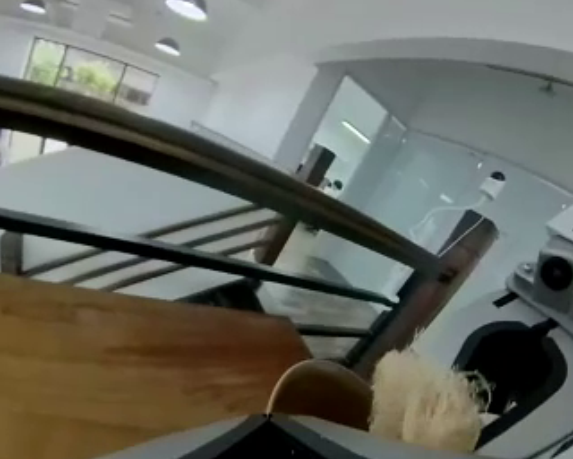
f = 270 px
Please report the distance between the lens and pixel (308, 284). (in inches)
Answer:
Approximately 29.7 in.
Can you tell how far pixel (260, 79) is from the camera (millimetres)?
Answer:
Pixel (260, 79) sits about 3868 mm away.
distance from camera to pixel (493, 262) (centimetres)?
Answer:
Its depth is about 258.6 cm.
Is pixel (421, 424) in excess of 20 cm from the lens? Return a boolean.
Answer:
false
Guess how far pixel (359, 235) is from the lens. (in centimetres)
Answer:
Estimated at 71.7 cm.
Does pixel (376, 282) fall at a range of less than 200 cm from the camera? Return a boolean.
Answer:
false
